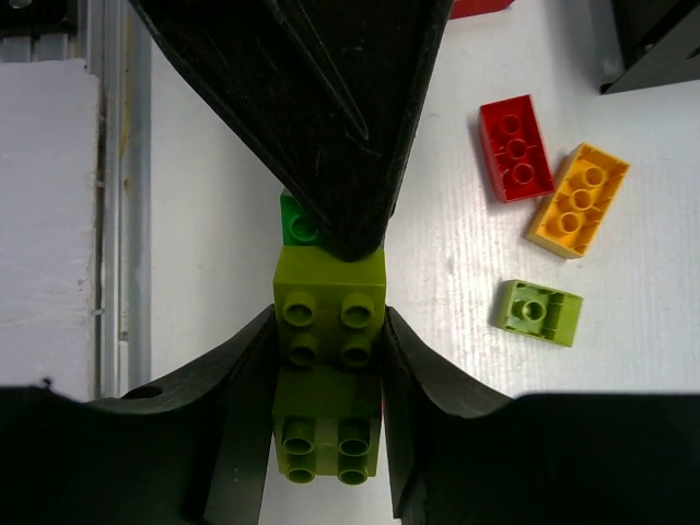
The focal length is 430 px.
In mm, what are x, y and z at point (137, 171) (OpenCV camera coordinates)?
(-159, -73, 317)

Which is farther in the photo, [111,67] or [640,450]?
[111,67]

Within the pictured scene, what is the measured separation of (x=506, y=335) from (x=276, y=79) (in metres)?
0.233

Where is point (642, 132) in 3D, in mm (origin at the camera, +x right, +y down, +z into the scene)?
(192, -89, 278)

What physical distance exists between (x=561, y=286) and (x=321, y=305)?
0.212 metres

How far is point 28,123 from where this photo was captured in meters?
0.315

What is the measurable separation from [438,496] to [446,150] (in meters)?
0.257

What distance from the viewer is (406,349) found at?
0.104 metres

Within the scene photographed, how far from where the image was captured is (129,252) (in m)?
0.322

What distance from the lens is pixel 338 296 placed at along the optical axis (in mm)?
120

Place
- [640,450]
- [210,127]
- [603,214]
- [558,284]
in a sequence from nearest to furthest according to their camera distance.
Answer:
[640,450] → [603,214] → [558,284] → [210,127]

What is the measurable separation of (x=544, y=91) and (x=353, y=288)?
24.5 centimetres

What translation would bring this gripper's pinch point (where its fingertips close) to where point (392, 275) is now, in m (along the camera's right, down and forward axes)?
(0.034, -0.012, 0.137)

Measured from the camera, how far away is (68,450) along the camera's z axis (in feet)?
0.128

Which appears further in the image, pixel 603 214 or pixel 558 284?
pixel 558 284

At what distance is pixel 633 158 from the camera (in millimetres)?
277

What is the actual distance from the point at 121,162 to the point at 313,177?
275mm

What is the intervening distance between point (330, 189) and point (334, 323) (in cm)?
3.9

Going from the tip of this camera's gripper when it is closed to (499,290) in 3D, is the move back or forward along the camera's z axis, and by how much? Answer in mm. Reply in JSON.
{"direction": "forward", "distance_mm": 130}

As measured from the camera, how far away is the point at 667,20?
8.89 inches

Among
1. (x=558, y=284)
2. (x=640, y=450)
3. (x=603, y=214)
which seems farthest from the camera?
(x=558, y=284)

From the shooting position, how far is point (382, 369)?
0.128 meters

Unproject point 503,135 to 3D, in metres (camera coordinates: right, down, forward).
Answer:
(0.095, -0.083, 0.266)

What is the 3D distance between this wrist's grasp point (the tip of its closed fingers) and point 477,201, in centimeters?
17.4

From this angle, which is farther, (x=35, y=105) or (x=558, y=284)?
(x=35, y=105)

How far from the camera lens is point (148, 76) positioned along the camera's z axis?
0.318 m

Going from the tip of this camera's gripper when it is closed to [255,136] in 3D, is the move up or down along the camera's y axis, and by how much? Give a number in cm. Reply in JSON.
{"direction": "up", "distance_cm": 4.8}
